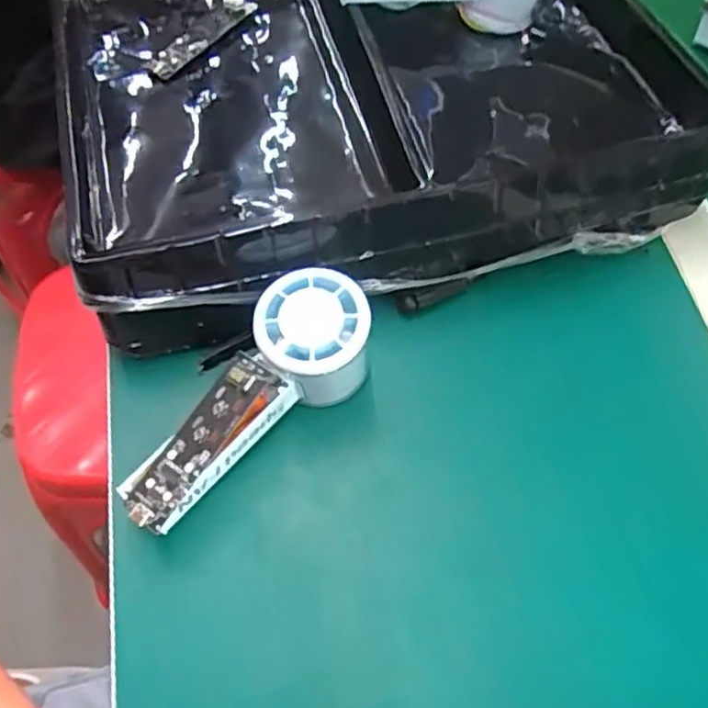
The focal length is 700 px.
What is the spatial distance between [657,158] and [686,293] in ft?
0.32

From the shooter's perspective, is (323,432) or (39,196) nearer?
(323,432)

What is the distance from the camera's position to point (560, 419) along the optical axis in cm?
42.0

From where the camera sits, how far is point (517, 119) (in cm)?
43.5

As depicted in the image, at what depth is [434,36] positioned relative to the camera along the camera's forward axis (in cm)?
48.8

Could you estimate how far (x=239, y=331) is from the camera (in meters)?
0.39

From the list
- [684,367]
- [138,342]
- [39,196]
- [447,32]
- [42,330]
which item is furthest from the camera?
[39,196]

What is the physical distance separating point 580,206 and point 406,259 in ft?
0.35

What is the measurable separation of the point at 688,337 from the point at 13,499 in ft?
3.42

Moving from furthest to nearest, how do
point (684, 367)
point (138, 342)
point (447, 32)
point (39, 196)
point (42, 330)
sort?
1. point (39, 196)
2. point (42, 330)
3. point (447, 32)
4. point (684, 367)
5. point (138, 342)

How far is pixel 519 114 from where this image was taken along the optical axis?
43.8cm

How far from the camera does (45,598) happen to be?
1.11 meters

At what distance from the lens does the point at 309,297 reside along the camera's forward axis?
35.0 centimetres

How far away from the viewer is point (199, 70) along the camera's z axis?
0.45 metres

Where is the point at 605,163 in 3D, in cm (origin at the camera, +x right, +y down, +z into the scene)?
(13.9, -10.6, 39.0)

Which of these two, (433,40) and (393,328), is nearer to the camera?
(393,328)

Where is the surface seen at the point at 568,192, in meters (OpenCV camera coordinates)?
(0.120, -0.091, 0.393)

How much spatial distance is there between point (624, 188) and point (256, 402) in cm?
23.9

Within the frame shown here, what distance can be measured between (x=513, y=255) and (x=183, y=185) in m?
0.20

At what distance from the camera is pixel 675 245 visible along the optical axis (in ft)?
1.46

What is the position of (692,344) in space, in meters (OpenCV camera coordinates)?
(0.210, -0.006, 0.442)

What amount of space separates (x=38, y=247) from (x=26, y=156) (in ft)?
0.57

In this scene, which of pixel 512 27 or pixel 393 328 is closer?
pixel 393 328
